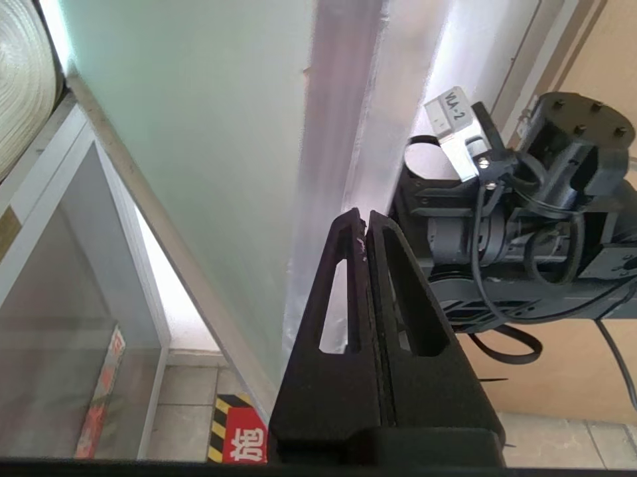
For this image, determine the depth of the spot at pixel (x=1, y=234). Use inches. About 17.8 in
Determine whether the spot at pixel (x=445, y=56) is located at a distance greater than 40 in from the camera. No
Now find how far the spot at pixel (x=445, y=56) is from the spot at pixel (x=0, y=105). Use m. About 0.625 m
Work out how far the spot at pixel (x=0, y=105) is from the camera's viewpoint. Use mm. About 480 mm
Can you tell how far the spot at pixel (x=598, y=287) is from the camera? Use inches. About 12.8 in
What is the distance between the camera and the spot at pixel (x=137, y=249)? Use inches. About 33.3 in
